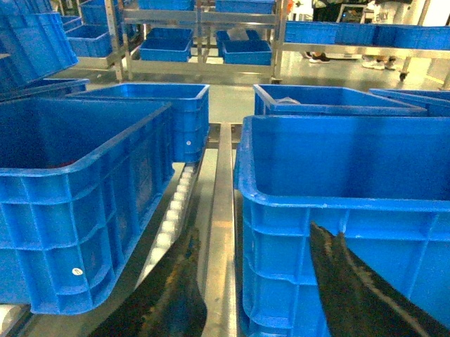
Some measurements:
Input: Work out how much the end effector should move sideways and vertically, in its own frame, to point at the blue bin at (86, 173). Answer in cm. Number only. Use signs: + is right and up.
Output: [-14.3, -6.4]
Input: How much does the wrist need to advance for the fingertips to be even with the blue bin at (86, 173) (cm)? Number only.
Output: 15.5
